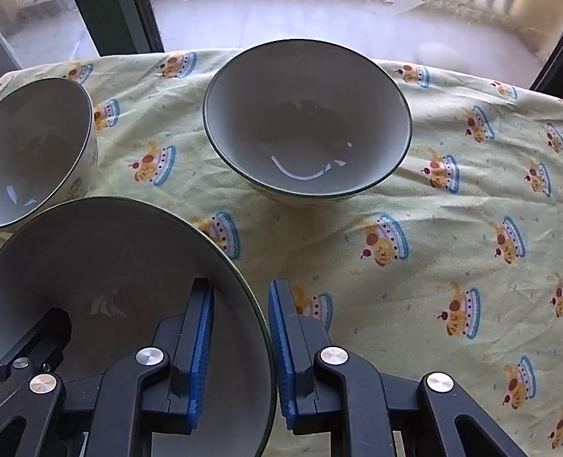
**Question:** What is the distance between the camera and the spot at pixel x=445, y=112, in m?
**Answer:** 0.28 m

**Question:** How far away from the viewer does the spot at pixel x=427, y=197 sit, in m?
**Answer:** 0.26 m

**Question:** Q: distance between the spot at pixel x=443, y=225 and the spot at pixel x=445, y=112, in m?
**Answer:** 0.11 m

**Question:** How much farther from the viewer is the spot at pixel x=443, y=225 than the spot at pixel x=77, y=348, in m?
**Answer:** 0.11 m

